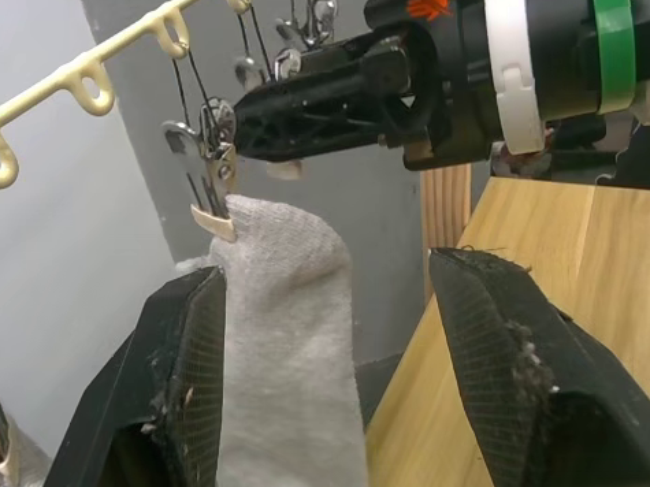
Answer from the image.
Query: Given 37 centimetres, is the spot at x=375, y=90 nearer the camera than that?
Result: Yes.
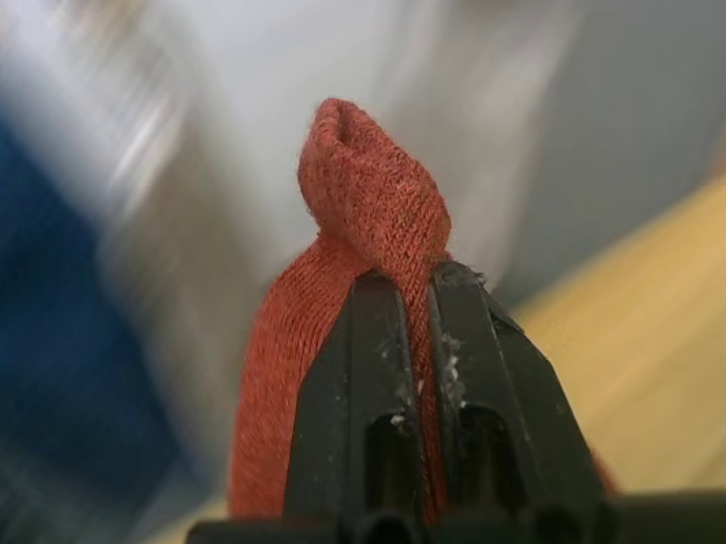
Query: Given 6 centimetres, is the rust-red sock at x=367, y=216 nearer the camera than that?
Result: No.
